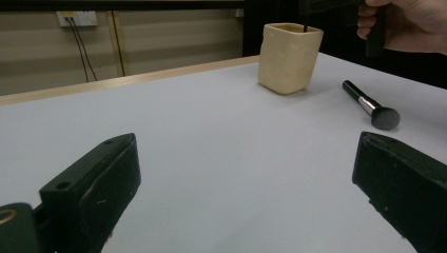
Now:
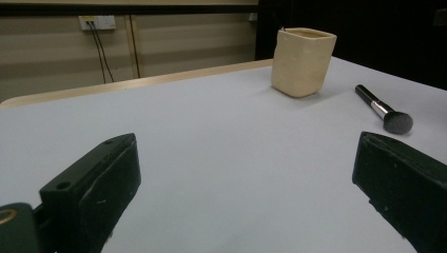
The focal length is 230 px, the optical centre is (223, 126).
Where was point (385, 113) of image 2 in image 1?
[372, 109]
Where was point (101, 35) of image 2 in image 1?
[82, 32]
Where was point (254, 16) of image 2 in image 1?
[241, 12]
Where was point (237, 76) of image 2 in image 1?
[224, 73]
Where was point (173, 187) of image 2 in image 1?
[155, 193]
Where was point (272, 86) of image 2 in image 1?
[259, 83]
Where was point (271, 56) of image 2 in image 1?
[258, 52]
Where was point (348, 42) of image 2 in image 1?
[334, 37]
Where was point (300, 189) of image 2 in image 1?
[290, 190]
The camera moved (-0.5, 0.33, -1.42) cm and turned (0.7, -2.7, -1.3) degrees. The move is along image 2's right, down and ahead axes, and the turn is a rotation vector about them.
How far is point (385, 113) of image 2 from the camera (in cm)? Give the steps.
In image 1: (372, 109)
Lens distortion: small
With the camera's turn undone = (372, 109) rotated by (-0.7, 2.7, 1.3) degrees = (388, 115)
Parallax in x = 388 − 385 = 3 px, too small to triangulate
Depth ≈ 36.5 cm
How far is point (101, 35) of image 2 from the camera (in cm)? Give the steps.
In image 1: (82, 32)
Lens distortion: small
With the camera's turn undone = (82, 32) rotated by (-0.7, 2.7, 1.3) degrees = (99, 35)
Parallax in x = 99 − 101 = -2 px, too small to triangulate
Depth ≈ 127.6 cm
